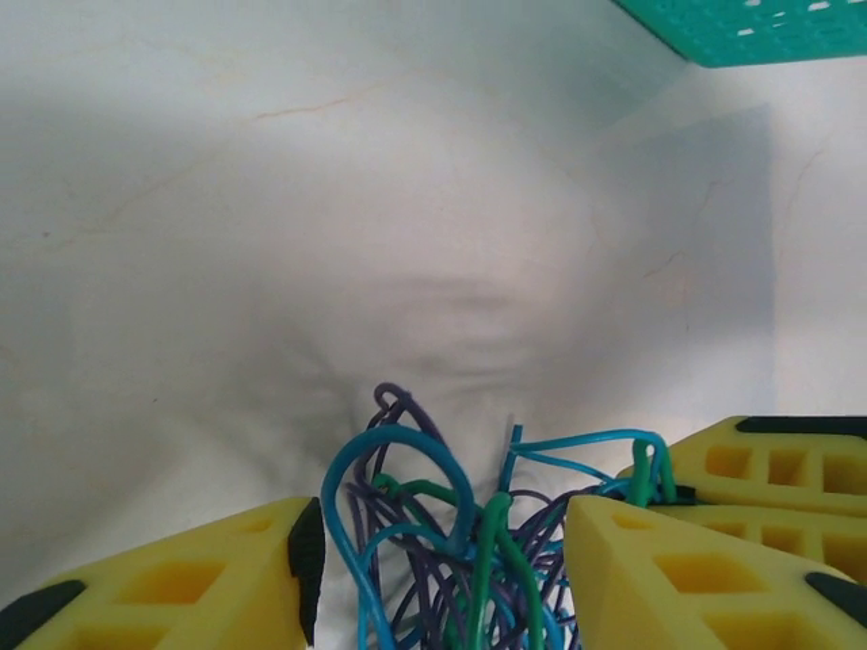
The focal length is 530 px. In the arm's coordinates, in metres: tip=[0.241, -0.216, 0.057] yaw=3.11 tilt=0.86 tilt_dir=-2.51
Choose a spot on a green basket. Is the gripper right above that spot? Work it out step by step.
Green basket: pixel (714, 33)
Going straight down, the gripper lands at: (327, 481)
Offset right in the picture ≈ 0.157 m
Offset up in the picture ≈ 0.152 m
Picture right, in the arm's axes = (cos(yaw), sin(yaw)) = (cos(3.11), sin(3.11)) = (-1.000, 0.032)
Picture up, in the arm's axes = (-sin(yaw), cos(yaw)) = (-0.032, -1.000)
Move = offset right × picture right + offset up × picture up = 0.157 × (-1.000, 0.032) + 0.152 × (-0.032, -1.000) = (-0.162, -0.147) m
Target = tip + move = (0.241, -0.216) + (-0.162, -0.147) = (0.079, -0.363) m
Distance to move = √((-0.162)² + (-0.147)²) = 0.219 m
Lined up (within 0.02 m)? 0.219 ≥ 0.02, so no
